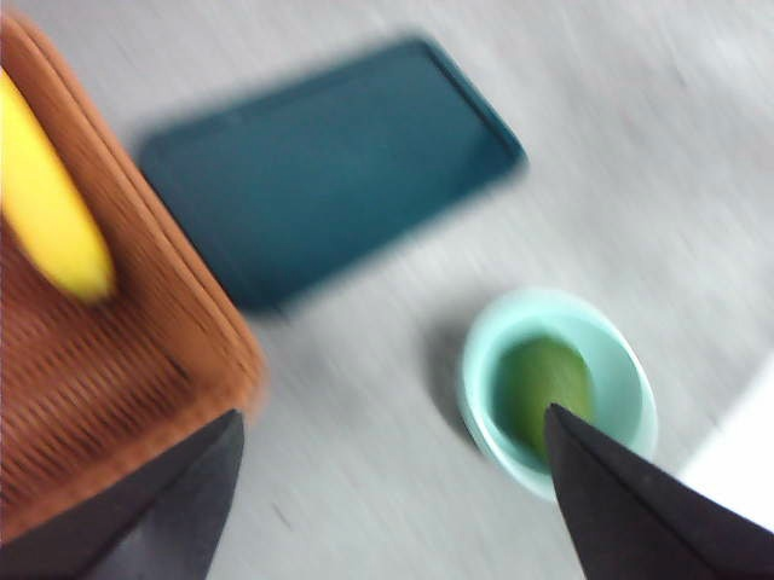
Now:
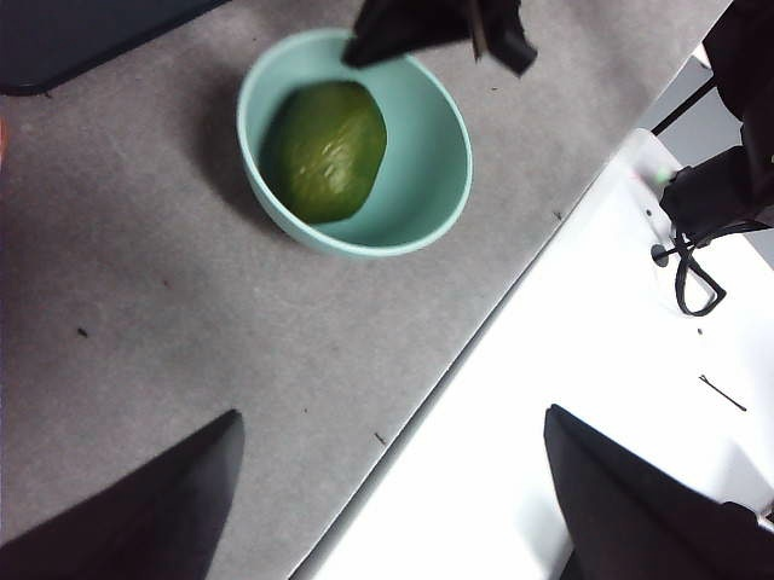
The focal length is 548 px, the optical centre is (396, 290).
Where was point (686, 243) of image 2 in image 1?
out of view
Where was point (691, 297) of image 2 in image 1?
out of view
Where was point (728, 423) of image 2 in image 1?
out of view
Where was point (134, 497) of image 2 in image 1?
on the gripper
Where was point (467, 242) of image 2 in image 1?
hidden
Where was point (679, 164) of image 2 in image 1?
out of view
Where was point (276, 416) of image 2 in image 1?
out of view
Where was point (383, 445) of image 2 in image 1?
out of view
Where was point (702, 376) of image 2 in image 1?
out of view
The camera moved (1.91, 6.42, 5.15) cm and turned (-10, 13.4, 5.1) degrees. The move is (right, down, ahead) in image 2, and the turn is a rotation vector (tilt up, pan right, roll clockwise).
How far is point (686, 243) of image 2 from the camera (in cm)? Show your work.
Same point in image 1: out of view, so can't triangulate
Depth: about 47.0 cm
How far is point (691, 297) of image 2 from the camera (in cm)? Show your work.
Same point in image 1: out of view, so can't triangulate
Depth: about 46.3 cm
